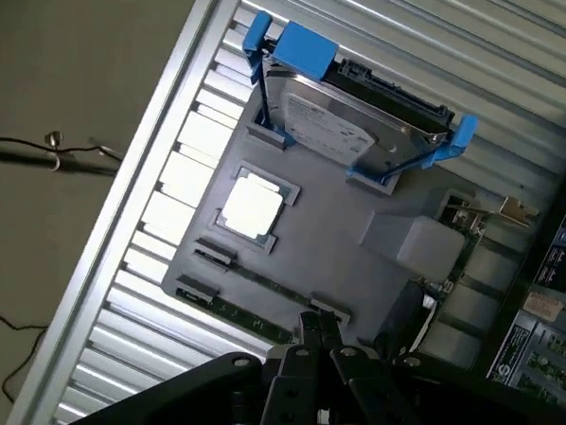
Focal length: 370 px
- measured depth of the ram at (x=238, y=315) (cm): 31.7
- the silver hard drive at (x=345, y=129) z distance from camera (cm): 21.9
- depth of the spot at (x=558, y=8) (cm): 33.1
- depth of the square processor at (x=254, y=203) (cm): 31.3
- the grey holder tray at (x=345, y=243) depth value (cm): 32.6
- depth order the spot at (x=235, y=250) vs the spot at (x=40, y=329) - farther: spot at (x=40, y=329)
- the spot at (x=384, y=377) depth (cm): 9.2
